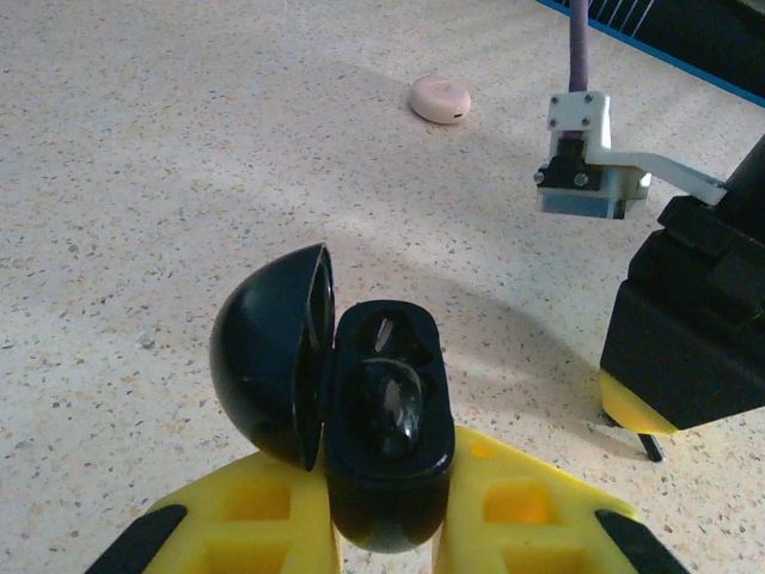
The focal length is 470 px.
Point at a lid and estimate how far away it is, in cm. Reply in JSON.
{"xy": [275, 325], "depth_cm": 6.6}
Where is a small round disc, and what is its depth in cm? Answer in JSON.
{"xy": [439, 101], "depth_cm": 35.9}
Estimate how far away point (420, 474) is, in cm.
6.3
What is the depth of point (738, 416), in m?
0.236
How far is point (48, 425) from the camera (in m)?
0.178
